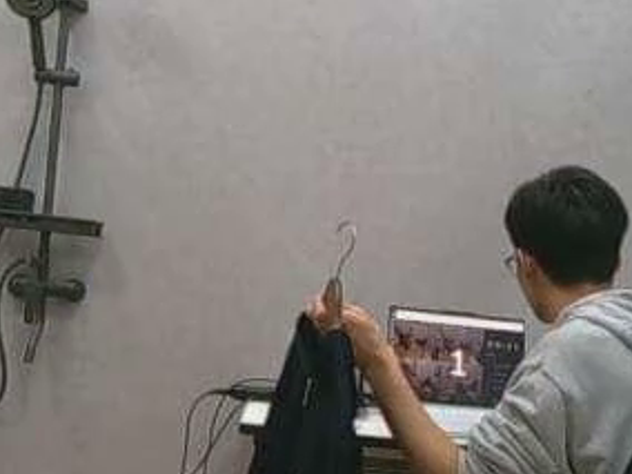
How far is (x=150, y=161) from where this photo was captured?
2290 mm

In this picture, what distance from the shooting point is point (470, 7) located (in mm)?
2309

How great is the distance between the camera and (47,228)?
7.113 ft

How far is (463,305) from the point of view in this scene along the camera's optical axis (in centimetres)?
228.4

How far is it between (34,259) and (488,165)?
1188 mm

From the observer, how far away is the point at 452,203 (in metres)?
2.293

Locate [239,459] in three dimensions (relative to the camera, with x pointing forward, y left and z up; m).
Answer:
(2.238, 0.200, -0.583)

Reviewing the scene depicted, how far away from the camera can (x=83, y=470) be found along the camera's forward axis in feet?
7.418

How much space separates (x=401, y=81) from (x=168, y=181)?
65.3 centimetres

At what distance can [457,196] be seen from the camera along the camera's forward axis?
229.4 cm

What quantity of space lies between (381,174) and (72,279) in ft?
2.768

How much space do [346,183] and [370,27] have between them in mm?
400

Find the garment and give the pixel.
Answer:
[303, 470]

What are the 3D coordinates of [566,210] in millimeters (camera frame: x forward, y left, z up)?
(1364, -392, 40)

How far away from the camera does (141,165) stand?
2290 mm
